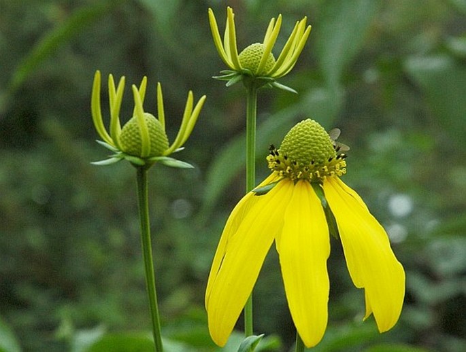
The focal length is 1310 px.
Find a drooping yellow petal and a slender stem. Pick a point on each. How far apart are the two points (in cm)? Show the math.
Drooping yellow petal: at (242, 257), depth ~ 32.2 cm
Slender stem: at (250, 175), depth ~ 34.3 cm
Difference across the image ~ 2.0 cm
Depth difference = 34.3 - 32.2 = 2.1 cm
Straight-line distance = sqrt(difference across the image**2 + depth difference**2) = sqrt(2.0**2 + 2.1**2) = 2.9 cm
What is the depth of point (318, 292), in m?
0.313
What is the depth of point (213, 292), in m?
0.317
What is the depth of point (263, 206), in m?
0.335
